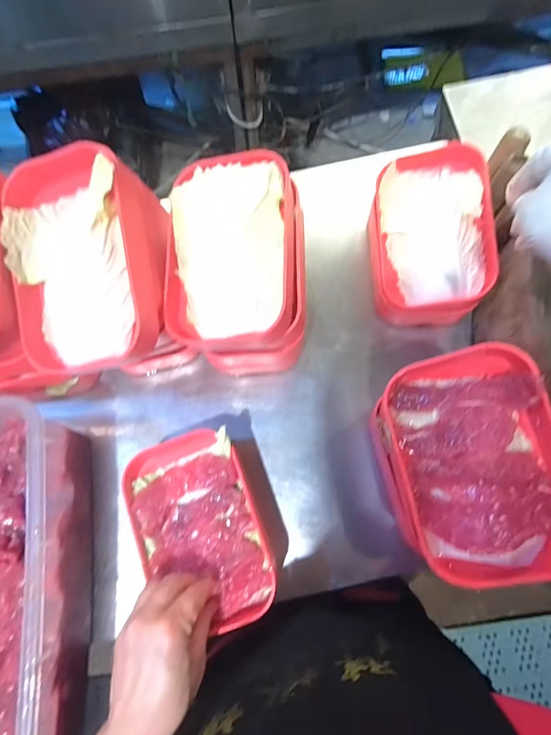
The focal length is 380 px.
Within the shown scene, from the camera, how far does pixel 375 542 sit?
0.41 m

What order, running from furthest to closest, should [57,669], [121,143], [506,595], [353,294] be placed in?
[121,143] > [506,595] > [353,294] > [57,669]

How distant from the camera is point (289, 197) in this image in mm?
394

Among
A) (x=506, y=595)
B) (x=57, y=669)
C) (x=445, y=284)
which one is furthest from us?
(x=506, y=595)

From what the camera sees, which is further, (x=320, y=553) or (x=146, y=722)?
(x=320, y=553)

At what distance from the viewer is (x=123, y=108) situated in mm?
1248

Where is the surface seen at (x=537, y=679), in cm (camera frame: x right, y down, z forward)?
(71.5, 85.2, 94.3)

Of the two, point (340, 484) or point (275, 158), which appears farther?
point (340, 484)

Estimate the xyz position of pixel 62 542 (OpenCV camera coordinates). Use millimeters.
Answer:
(-210, 175, 359)

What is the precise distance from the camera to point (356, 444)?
0.45 meters

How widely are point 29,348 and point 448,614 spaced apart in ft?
3.94

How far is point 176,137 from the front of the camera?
152.5 centimetres

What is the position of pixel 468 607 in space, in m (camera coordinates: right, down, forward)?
(0.552, 0.690, 1.013)

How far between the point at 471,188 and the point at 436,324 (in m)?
0.16

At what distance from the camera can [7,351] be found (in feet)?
1.16

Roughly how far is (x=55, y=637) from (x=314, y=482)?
29.6 centimetres

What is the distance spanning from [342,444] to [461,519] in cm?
16.9

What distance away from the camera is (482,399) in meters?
0.32

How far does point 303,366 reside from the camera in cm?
48.4

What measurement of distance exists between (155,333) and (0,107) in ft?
5.96

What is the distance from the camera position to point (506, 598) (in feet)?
3.37

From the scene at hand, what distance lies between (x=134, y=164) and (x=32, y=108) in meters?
0.32

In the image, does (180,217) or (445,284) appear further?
(445,284)
